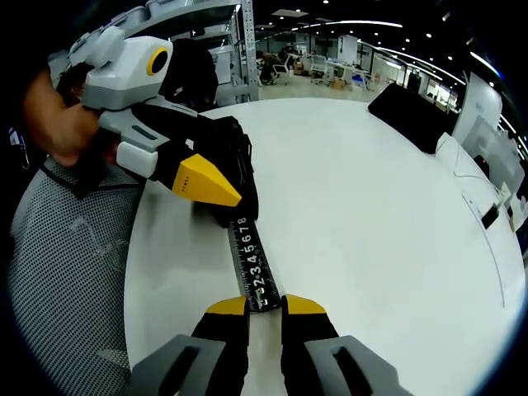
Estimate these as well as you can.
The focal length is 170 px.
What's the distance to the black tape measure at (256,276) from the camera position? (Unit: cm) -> 11.7 centimetres.
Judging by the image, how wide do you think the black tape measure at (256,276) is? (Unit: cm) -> 2.4 centimetres.
